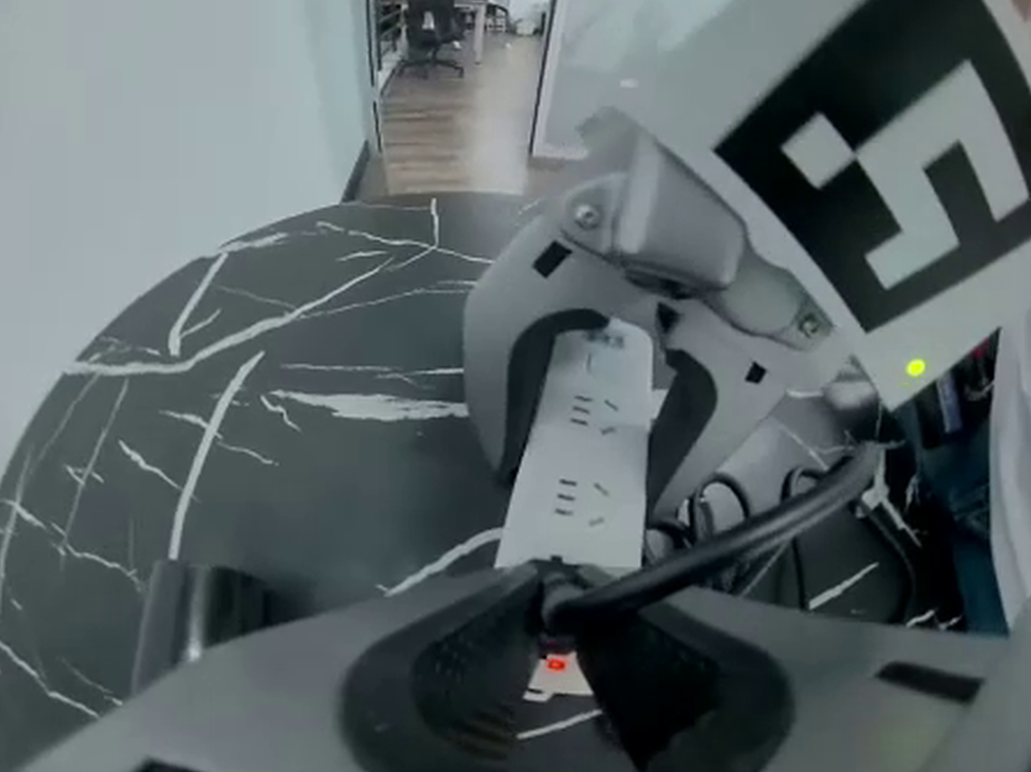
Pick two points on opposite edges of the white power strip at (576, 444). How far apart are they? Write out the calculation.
Physical size: about 5.2 cm
Edge pixels: (530, 439), (647, 454)
Size in pixels = sqrt((647 - 530)^2 + (454 - 439)^2) = 118 px
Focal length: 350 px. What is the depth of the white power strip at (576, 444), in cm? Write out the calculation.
Depth = focal length * physical size / size in pixels = 350 * 5.2 / 118 = 15.4 cm
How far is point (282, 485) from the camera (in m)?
0.139
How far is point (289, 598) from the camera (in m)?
0.116
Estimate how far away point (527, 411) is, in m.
0.145
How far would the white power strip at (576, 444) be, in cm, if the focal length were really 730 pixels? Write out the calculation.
Depth = focal length * physical size / size in pixels = 730 * 5.2 / 118 = 32.2 cm
